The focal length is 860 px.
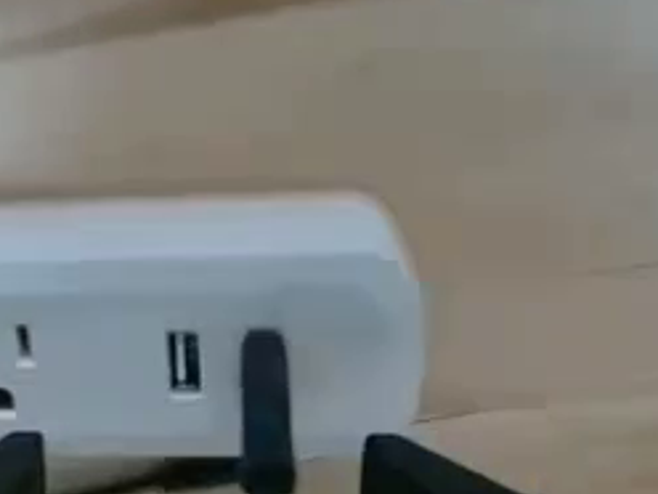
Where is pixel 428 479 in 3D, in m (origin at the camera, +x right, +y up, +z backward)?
(0.010, -0.025, -0.093)

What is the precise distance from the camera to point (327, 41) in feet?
0.561

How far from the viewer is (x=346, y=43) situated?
0.562 feet

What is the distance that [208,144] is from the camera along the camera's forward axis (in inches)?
6.89

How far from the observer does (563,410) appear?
19.8 cm

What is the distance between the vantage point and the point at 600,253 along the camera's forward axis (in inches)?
7.40

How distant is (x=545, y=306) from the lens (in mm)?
191

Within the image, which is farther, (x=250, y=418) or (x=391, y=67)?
(x=391, y=67)

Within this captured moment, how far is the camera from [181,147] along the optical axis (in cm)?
17.5

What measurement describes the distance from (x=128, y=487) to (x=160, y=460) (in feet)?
0.036

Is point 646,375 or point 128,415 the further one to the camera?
point 646,375

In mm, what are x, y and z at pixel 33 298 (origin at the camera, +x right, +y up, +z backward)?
(-54, -9, -152)

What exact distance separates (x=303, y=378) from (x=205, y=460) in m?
0.051

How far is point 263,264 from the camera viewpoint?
6.06 inches

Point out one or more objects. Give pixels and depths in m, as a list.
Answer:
- black USB plug (261, 399): 0.145 m

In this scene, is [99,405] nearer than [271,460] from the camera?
No

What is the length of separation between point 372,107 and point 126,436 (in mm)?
80
